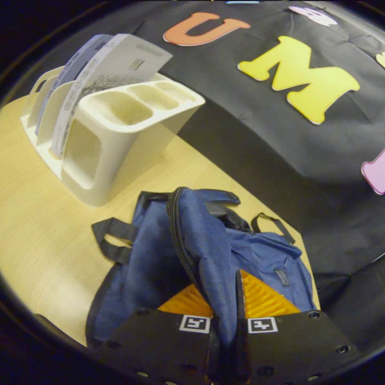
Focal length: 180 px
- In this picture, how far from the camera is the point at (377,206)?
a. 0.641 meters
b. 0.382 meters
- b
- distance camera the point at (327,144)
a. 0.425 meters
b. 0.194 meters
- a
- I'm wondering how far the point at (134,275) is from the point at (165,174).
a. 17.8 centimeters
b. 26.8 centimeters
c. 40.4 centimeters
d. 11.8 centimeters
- b
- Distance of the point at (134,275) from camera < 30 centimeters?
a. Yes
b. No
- a
